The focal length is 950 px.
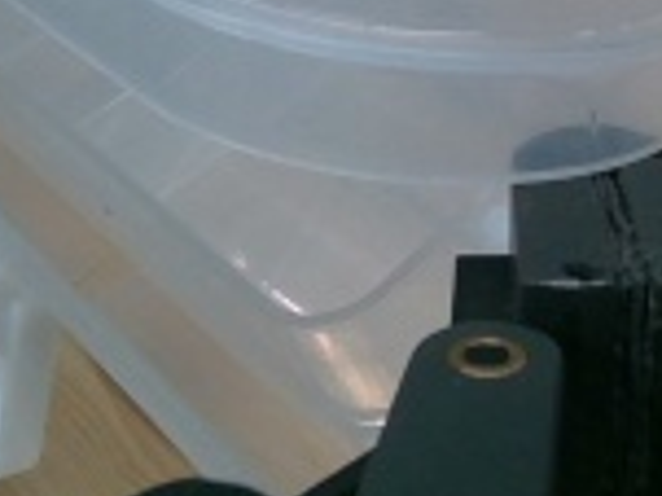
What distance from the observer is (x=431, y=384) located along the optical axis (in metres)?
0.07

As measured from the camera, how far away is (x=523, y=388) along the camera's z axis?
0.07 meters

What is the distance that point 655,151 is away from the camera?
11.7cm

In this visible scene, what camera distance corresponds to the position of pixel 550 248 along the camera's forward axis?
8.8cm

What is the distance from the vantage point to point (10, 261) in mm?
216

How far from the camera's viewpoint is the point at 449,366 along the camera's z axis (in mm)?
75
